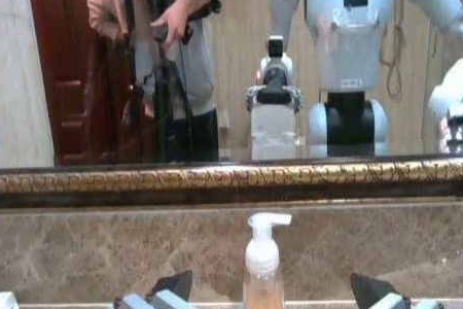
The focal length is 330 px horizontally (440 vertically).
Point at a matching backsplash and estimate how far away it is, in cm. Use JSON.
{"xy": [441, 248], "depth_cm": 48.6}
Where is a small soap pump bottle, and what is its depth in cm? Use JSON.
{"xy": [263, 282], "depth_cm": 39.0}
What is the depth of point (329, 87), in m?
1.022
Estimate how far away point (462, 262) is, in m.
0.487
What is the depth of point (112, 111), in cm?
170.7
